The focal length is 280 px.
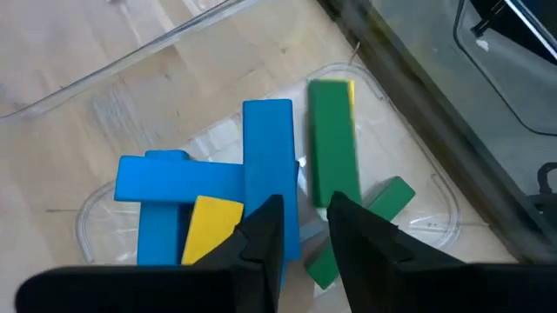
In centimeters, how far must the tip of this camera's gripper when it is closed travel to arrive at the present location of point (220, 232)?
6.1

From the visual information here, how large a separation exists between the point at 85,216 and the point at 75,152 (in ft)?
0.151

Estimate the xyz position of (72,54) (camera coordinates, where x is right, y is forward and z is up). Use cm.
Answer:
(-15.8, 21.4, 7.9)

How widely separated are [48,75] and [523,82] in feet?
1.126

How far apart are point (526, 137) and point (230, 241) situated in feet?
0.691

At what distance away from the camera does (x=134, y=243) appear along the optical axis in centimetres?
18.6

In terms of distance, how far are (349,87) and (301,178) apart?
6.7 centimetres

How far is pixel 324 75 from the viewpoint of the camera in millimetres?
210

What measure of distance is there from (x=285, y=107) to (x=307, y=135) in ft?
0.122

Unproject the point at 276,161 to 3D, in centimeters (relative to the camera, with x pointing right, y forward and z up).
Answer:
(-0.2, 16.0, -0.2)

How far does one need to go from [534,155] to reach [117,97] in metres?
0.288

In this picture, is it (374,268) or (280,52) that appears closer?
(374,268)

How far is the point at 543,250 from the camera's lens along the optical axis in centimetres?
16.7

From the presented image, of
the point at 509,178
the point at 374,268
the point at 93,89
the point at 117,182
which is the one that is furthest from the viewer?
the point at 93,89

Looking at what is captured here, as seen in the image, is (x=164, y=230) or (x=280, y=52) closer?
(x=164, y=230)

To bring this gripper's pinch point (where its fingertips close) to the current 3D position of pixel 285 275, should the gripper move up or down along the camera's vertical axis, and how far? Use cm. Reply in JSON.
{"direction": "down", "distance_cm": 5.7}

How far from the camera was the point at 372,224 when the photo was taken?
79 millimetres

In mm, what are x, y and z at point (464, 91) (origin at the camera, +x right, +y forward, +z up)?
(125, 189, 45)

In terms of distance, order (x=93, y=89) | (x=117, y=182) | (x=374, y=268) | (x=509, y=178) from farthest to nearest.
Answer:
1. (x=93, y=89)
2. (x=509, y=178)
3. (x=117, y=182)
4. (x=374, y=268)

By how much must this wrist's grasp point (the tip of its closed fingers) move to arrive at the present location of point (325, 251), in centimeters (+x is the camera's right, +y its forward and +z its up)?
(1.5, 5.1, -3.5)

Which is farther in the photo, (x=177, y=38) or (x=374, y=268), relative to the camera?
(x=177, y=38)

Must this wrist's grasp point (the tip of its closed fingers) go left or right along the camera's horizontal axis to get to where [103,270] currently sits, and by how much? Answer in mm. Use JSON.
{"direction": "left", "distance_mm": 32}

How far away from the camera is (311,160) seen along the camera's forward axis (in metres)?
0.176

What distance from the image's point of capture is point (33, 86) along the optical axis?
0.208 meters

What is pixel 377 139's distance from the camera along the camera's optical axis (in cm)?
19.8

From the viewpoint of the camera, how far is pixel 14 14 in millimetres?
221

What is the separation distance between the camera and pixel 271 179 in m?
0.158
